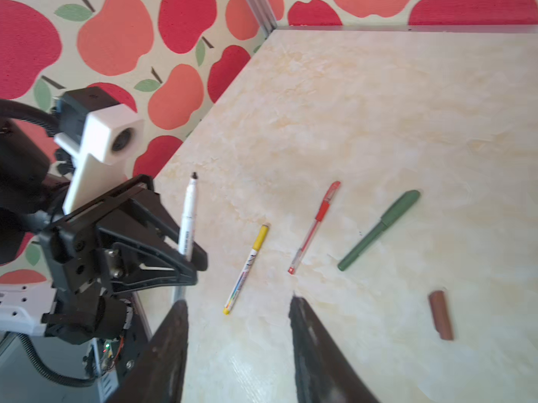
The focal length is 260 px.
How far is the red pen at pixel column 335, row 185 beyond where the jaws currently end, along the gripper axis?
11.3 inches

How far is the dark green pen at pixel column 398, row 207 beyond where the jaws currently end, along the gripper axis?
8.6 inches

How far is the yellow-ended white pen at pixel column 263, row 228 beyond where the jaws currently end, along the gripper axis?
11.0 inches

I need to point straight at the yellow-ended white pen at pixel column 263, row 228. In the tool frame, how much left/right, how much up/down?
1.7 inches to the right, then 7.3 inches down

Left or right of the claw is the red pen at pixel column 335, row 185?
Right

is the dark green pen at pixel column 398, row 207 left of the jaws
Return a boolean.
False

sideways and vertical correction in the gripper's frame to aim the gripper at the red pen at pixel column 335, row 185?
6.0 inches to the right, then 4.4 inches down

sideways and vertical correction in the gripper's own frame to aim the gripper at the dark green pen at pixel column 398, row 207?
8.3 inches to the right, then 4.1 inches down

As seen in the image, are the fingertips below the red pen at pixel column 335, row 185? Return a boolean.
True

